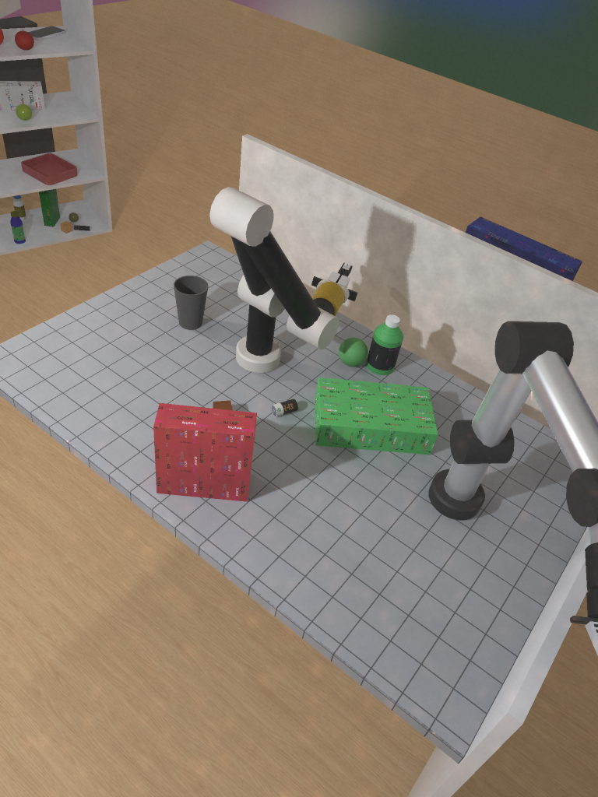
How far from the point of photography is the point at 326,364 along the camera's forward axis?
148.6cm

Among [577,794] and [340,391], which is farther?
[577,794]

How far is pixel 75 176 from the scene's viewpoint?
279.2cm

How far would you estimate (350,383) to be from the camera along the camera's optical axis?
1355 millimetres

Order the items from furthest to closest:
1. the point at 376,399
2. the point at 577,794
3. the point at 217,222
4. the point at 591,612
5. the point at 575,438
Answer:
the point at 577,794 → the point at 376,399 → the point at 217,222 → the point at 575,438 → the point at 591,612

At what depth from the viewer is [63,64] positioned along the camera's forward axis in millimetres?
4456

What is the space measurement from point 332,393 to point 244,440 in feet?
1.030

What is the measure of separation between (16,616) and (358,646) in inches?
41.54

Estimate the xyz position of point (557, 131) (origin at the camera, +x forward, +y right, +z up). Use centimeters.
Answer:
(470.1, 187.6, 194.4)

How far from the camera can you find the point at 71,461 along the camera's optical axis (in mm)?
2029

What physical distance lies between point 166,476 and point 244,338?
44.0 centimetres

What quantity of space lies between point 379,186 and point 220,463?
2.966m

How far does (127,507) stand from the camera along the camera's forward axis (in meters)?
1.932

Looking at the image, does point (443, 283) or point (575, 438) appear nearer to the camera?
point (575, 438)

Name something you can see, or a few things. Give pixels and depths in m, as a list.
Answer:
- bottle [385, 346]: 1.425 m

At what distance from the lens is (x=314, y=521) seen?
1169mm

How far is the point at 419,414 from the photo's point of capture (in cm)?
131.3

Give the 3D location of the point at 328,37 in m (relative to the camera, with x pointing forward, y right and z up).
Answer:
(5.687, 0.264, 3.174)
